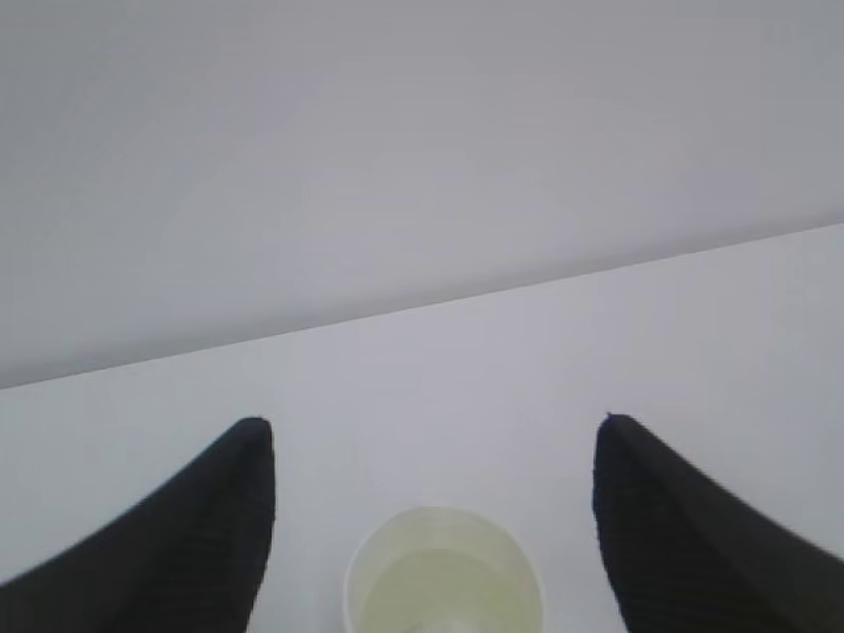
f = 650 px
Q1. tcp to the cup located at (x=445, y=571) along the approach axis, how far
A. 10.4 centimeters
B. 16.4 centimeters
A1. A. 10.4 centimeters

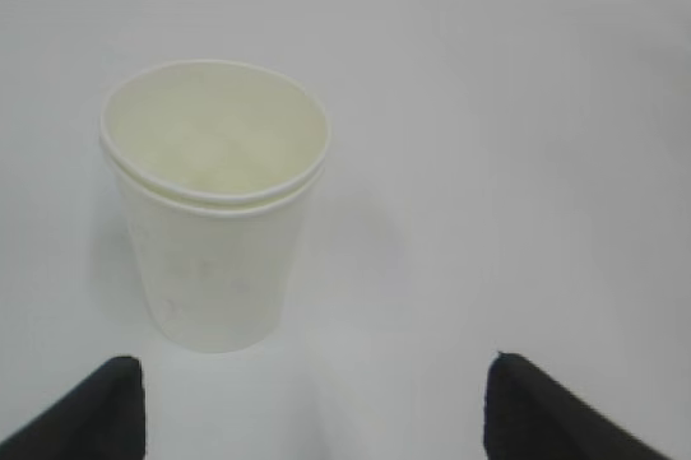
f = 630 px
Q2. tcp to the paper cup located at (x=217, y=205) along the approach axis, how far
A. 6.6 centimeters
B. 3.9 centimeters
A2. A. 6.6 centimeters

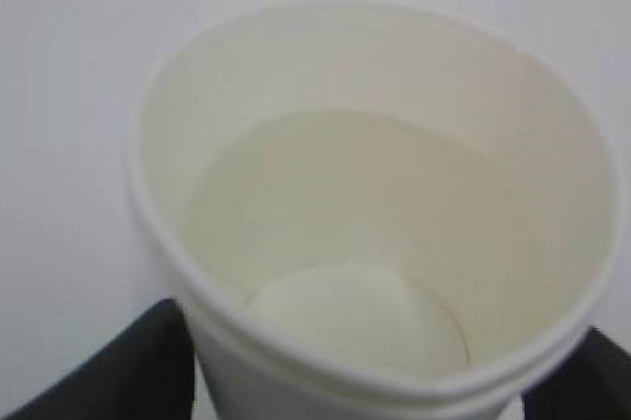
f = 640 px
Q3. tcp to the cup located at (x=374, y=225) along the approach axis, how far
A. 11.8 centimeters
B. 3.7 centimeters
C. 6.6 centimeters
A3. B. 3.7 centimeters

